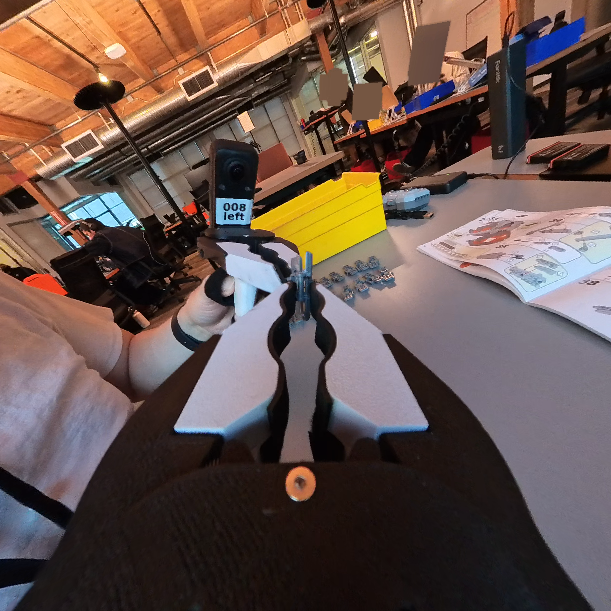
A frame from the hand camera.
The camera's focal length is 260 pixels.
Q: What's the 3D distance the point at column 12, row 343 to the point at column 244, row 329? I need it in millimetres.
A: 298 mm
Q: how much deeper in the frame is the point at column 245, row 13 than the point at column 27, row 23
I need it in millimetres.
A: 1930 mm
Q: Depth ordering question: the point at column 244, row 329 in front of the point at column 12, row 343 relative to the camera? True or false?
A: true
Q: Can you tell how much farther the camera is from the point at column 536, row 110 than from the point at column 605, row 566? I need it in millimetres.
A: 2163 mm
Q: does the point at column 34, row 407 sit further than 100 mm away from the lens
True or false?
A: true
